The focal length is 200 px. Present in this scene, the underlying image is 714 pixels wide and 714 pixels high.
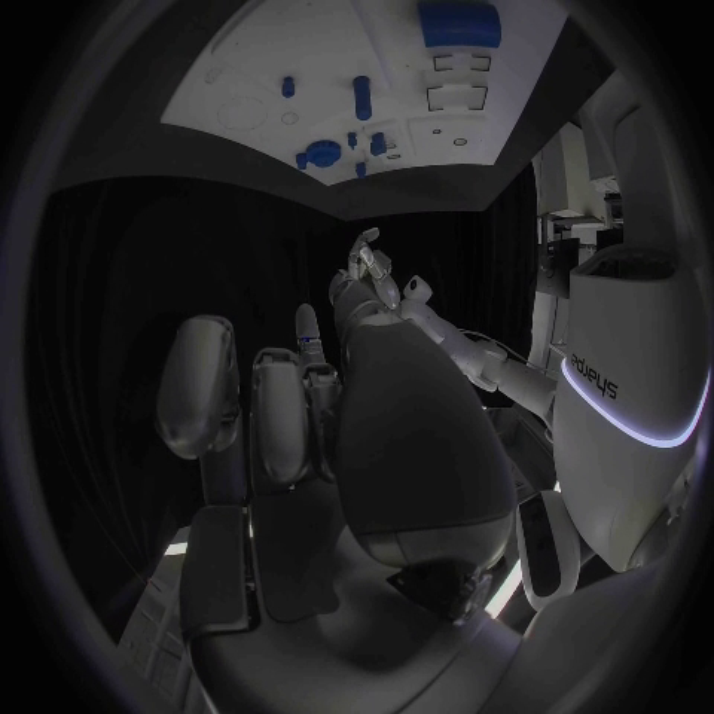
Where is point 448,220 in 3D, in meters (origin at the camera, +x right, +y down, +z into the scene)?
(0.601, -0.669, 1.052)

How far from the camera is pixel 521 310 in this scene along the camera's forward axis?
1091 mm

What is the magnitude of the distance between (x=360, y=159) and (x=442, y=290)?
3.265 feet

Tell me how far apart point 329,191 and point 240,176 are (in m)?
0.24

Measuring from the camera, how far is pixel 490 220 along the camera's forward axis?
1012 millimetres

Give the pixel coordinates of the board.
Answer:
(253, 82)

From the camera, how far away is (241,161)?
0.837 feet

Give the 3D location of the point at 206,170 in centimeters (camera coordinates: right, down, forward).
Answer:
(-25.7, -26.2, 23.8)

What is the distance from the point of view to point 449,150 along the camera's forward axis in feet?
0.81

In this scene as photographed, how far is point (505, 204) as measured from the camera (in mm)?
955

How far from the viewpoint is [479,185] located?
0.37 meters

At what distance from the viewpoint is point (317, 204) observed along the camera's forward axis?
562 millimetres

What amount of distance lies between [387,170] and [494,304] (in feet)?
3.86

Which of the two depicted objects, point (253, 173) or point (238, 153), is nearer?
point (238, 153)

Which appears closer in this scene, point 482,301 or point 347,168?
point 347,168

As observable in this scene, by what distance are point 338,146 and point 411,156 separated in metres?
0.14

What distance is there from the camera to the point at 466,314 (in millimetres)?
1189

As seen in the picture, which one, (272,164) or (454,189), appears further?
(454,189)
